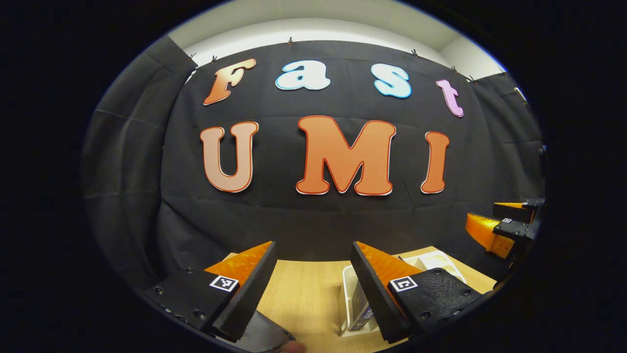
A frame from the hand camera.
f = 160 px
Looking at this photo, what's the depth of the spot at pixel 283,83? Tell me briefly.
Roughly 21.3 inches.
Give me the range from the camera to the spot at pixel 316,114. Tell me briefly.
Somewhere near 21.5 inches.
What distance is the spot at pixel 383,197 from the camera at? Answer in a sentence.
I'd say 22.8 inches.
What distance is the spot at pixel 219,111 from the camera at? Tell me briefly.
Roughly 22.8 inches from the viewpoint.
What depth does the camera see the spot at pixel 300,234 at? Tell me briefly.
Roughly 24.4 inches.
